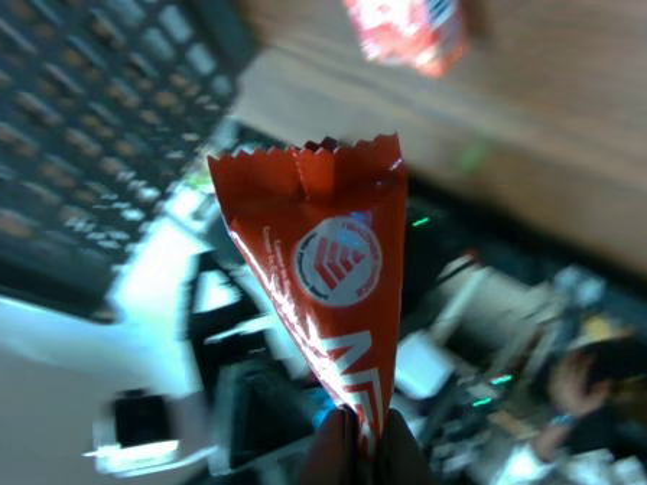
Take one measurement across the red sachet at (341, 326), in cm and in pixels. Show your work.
True span ≈ 5.2 cm
Opposite edges: (302, 149), (371, 460)
Span in pixels = √((371 - 302)² + (460 - 149)²) = 319 px
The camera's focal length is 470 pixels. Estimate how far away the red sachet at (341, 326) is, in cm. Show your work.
Depth = focal length · true span / span in pixels = 470 · 5.2 / 319 = 7.7 cm
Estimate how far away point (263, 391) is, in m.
0.273
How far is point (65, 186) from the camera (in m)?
0.325
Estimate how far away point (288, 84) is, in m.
0.453
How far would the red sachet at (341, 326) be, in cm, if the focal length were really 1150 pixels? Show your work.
Depth = focal length · true span / span in pixels = 1150 · 5.2 / 319 = 18.7 cm
